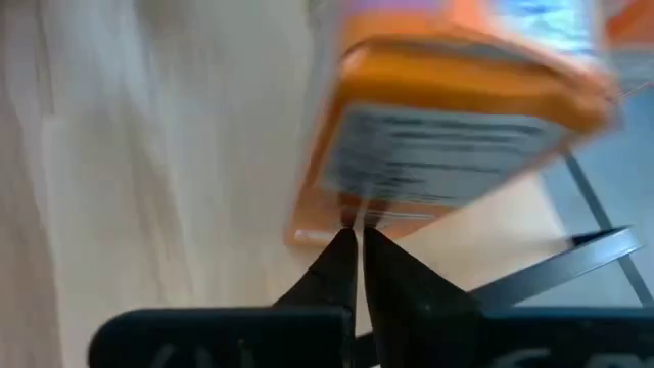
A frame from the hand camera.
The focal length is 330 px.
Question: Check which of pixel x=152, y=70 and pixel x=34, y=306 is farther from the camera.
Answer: pixel x=152, y=70

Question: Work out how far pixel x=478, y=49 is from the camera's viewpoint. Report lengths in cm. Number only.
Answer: 4.8

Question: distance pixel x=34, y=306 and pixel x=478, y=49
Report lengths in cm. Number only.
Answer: 33.2

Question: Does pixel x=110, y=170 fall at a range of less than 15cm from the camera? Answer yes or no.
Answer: no

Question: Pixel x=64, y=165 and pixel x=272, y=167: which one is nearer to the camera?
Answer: pixel x=272, y=167

